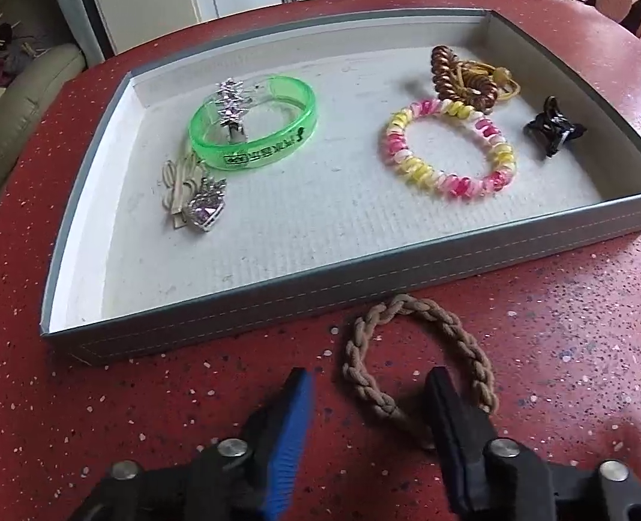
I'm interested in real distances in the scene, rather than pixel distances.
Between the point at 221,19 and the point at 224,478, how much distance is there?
44.3cm

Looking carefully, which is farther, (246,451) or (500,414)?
(500,414)

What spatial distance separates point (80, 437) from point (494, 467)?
16.2cm

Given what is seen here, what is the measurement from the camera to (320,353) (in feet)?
0.439

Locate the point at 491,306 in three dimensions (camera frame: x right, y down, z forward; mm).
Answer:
(67, 18, 135)

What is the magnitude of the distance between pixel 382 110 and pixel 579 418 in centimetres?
18.8

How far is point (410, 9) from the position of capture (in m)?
0.227

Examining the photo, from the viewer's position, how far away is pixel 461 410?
86mm

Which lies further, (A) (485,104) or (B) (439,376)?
(A) (485,104)

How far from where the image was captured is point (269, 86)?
213 millimetres

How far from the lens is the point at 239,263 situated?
6.16 inches

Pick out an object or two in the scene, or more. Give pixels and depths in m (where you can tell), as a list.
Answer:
- braided brown bracelet [418, 358]
- pink-yellow coil bracelet [448, 154]
- grey tray [365, 280]: 0.122 m
- green bangle [252, 130]

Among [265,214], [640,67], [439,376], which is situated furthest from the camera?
[640,67]

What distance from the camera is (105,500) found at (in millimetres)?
58

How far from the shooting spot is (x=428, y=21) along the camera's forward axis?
0.235 meters

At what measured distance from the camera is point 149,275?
0.527 feet

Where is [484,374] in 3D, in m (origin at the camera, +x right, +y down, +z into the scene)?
(0.057, 0.041, 0.118)

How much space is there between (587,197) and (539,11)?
1.128 feet
